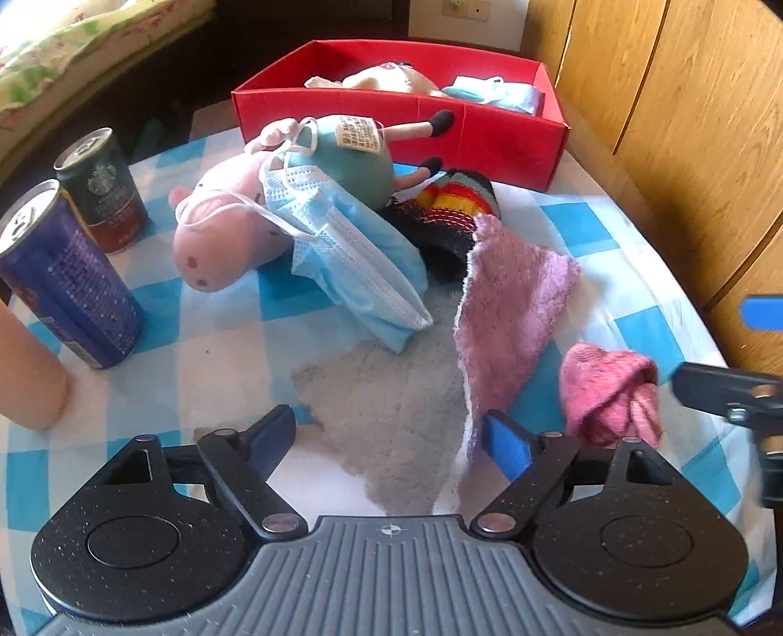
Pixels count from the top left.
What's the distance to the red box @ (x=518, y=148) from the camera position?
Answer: Around 24 centimeters.
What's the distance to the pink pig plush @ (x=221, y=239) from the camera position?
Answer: Around 16 centimeters.
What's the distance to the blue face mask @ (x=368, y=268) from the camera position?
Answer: Around 17 centimeters.
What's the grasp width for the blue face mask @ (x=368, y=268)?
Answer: Probably around 5 centimeters.
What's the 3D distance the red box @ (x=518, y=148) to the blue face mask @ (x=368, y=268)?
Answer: Roughly 17 centimeters.
